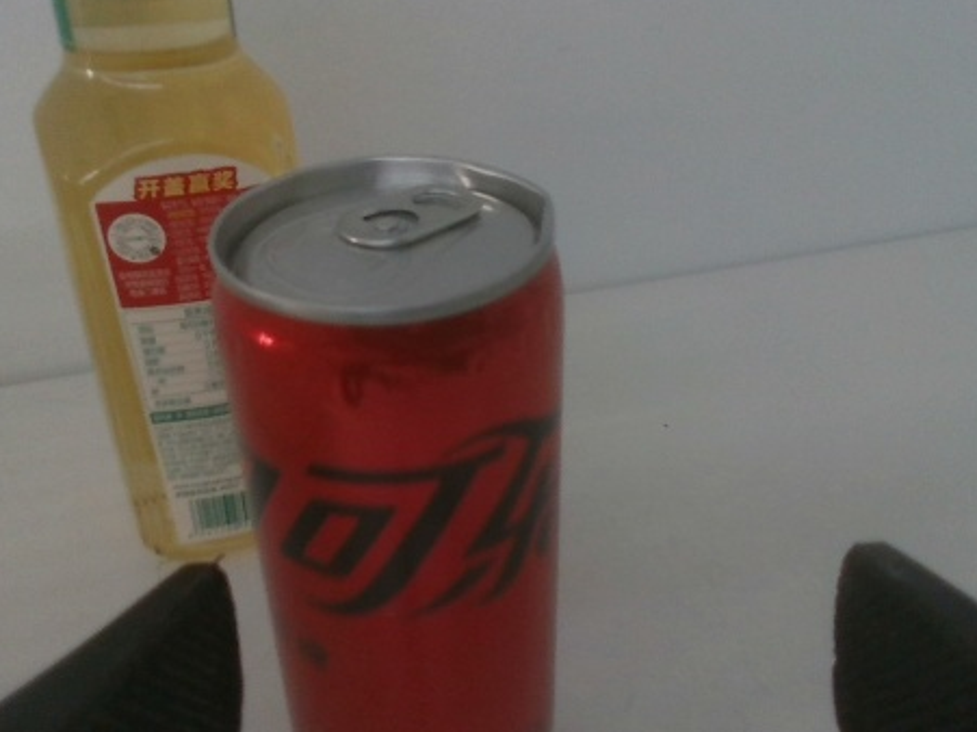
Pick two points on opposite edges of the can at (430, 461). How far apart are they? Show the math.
Actual span ≈ 5.5 cm
Edges: (248, 461), (559, 461)
Span in pixels = 559 − 248 = 311 px
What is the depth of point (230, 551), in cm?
29.9
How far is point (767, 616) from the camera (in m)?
0.290
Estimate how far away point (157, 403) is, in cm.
26.2
